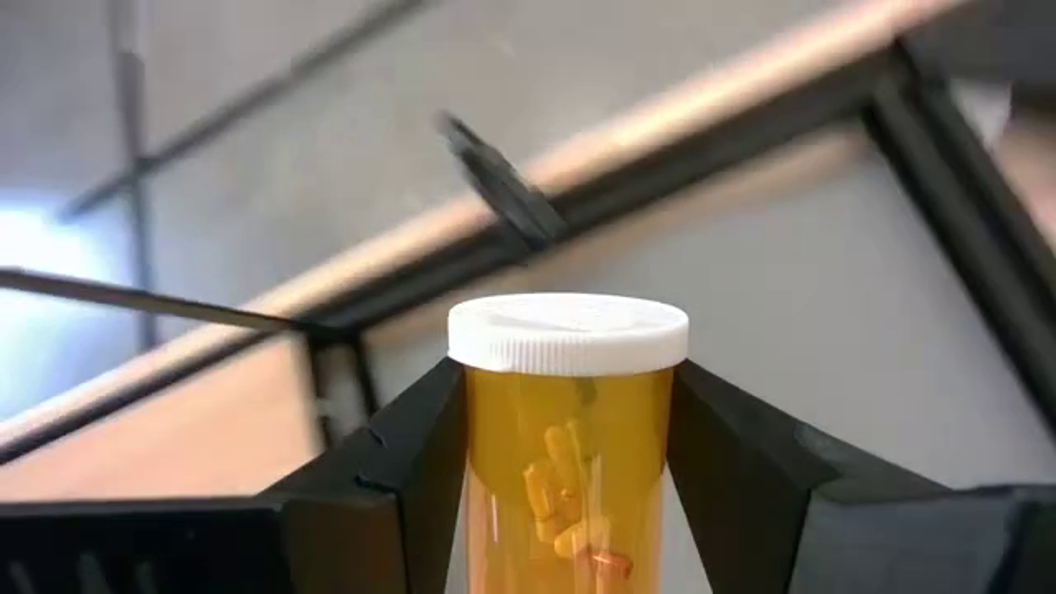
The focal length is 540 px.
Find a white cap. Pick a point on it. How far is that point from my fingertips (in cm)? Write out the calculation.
Where the fingertips would meet: pixel (576, 386), depth ≈ 10.9 cm
White cap: pixel (568, 330), depth ≈ 8.9 cm
Forward = object depth − fingertip depth = 8.9 − 10.9 = -2.0 cm
Right of the fingertips ≈ -0.3 cm
Down from the fingertips ≈ -1.3 cm
Total distance = √(forward² + right² + down²) = √((-2.0)² + (-0.3)² + (-1.3)²) = 2.4 cm
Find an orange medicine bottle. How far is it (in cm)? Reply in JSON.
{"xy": [568, 471], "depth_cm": 8.9}
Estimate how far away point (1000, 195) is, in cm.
16.6
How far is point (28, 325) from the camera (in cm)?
123.1
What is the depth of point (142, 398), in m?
0.269
